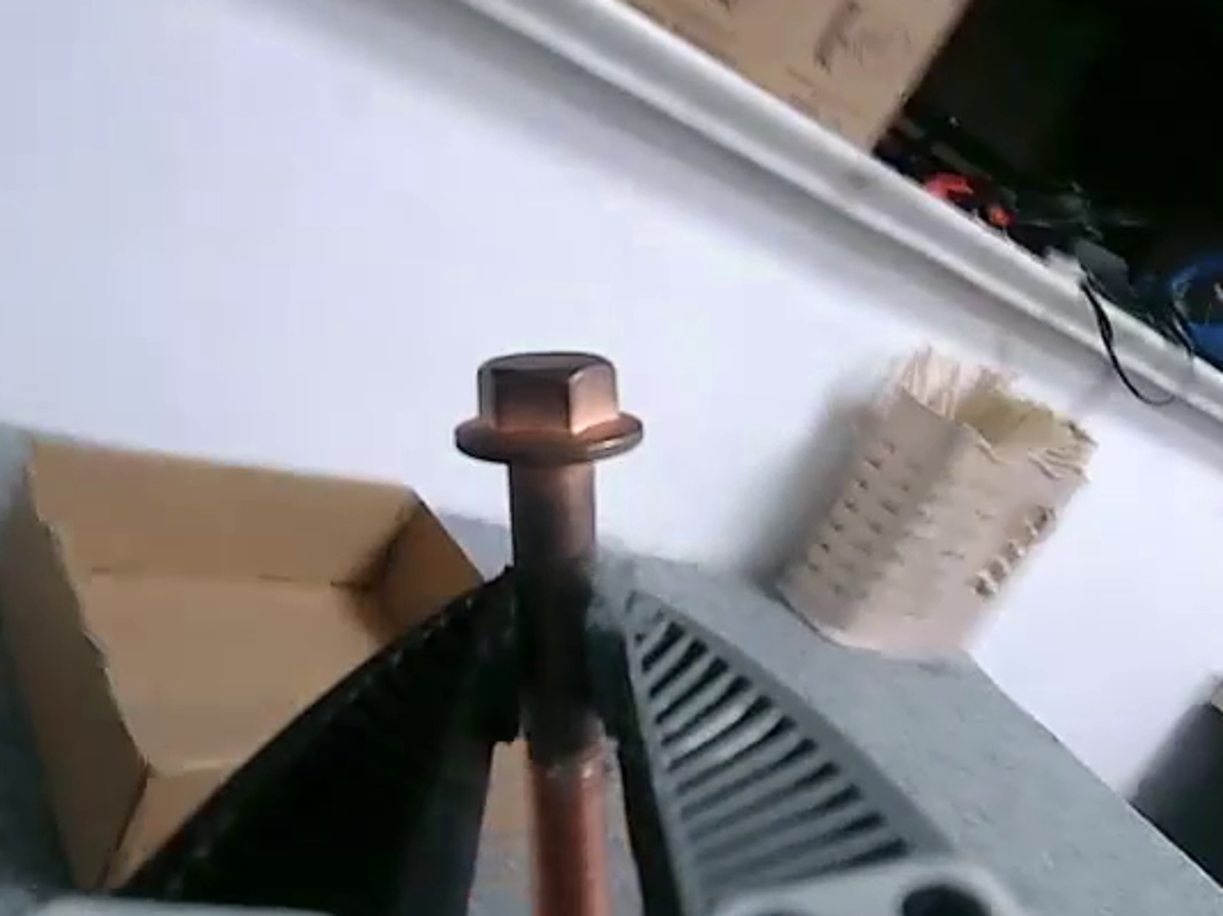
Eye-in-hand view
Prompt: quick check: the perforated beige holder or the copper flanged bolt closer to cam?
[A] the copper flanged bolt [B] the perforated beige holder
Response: A

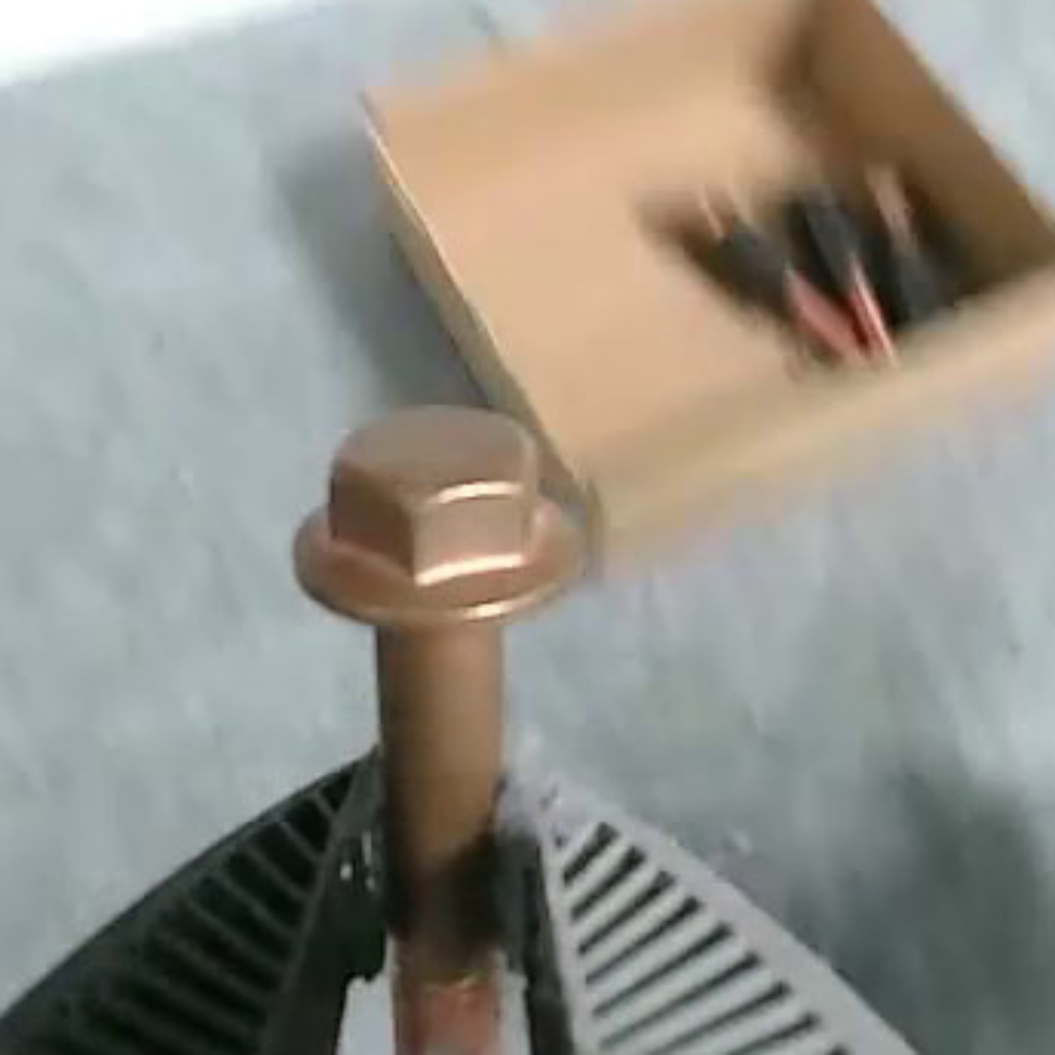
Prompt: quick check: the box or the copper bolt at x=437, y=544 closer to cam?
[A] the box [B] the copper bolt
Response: B

